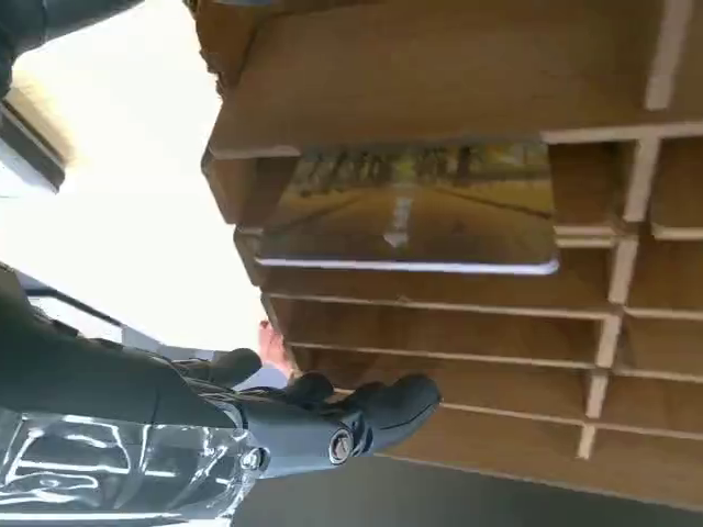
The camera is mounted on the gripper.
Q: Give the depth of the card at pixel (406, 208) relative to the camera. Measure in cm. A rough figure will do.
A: 9cm
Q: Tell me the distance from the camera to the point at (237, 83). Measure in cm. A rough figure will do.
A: 13cm
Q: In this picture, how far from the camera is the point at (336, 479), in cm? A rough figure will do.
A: 28cm
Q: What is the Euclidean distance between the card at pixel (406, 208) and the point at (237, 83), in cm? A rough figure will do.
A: 7cm
